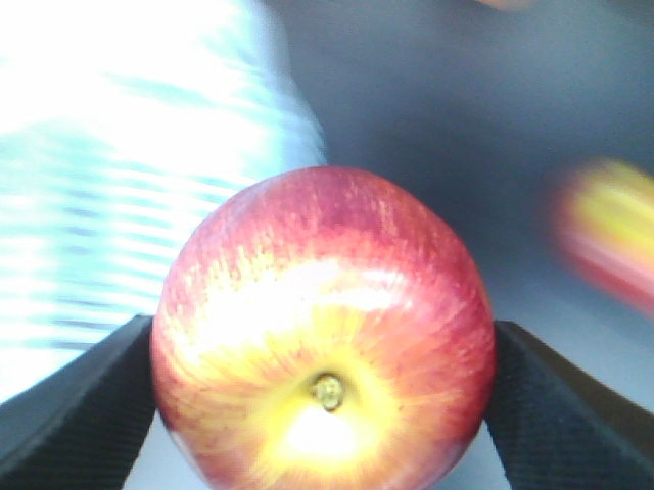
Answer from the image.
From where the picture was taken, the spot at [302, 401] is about 10.0 centimetres away.
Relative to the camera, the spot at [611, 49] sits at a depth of 41.8 centimetres.
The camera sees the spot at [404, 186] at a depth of 38.8 centimetres.
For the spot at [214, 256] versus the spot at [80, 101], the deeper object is the spot at [80, 101].
